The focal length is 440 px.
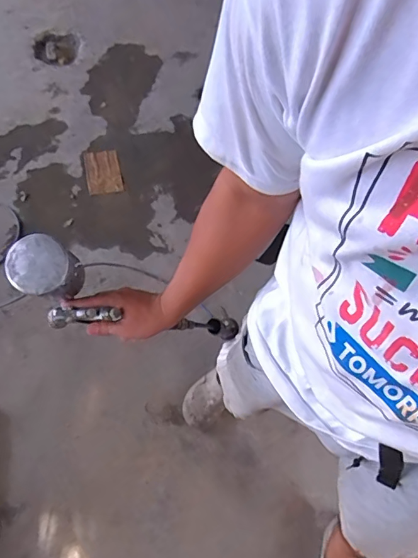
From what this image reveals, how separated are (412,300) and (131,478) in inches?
46.04

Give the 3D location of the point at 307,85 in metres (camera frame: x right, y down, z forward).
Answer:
(0.055, -0.107, 0.247)

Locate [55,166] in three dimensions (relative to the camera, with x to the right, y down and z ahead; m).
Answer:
(-0.643, -0.469, 1.858)

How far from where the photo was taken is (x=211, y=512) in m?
1.230

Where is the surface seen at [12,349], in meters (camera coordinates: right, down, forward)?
(-0.632, 0.227, 1.429)

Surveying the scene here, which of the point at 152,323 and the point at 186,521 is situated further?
the point at 186,521

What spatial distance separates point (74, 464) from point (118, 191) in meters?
1.042

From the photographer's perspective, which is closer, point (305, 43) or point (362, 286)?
point (305, 43)

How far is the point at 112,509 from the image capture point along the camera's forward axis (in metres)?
1.229

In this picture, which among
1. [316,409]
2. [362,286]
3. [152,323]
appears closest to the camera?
[362,286]

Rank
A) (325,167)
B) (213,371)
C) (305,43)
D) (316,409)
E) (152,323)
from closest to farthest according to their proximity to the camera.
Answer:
1. (305,43)
2. (325,167)
3. (316,409)
4. (152,323)
5. (213,371)

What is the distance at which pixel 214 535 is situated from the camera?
120.3cm

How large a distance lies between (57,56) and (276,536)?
234.4 centimetres

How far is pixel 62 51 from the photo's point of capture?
7.583ft

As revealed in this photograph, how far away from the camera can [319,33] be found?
0.226m

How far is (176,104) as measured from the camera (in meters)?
2.081

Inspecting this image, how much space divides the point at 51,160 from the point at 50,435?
1.133 metres

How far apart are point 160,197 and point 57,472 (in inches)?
41.46

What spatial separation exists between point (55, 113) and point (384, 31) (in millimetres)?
2100

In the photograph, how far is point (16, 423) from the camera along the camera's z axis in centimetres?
131.4

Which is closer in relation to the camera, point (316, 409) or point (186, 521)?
point (316, 409)

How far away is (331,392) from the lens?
0.439 meters

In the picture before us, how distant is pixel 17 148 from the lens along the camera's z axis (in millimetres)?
1895
